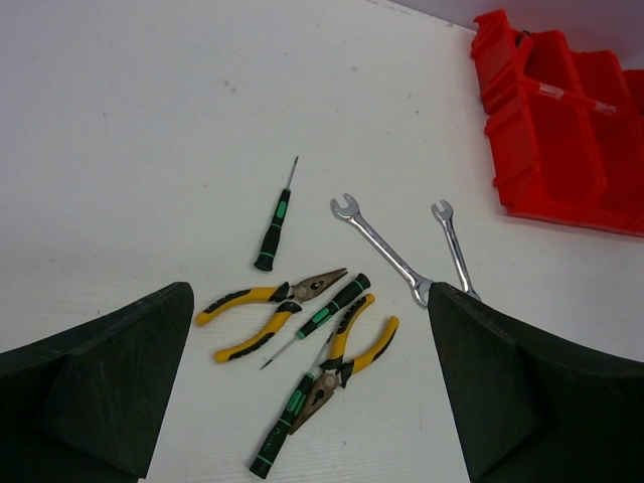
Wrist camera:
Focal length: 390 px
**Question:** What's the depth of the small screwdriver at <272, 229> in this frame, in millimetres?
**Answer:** 413 mm

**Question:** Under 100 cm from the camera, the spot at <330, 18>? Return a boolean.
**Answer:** True

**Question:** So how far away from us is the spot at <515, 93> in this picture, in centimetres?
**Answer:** 54.8 cm

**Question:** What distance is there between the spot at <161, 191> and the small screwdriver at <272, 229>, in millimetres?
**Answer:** 117 mm

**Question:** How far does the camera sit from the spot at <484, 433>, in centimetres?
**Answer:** 9.9 cm

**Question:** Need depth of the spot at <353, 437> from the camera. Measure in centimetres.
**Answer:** 38.6 cm

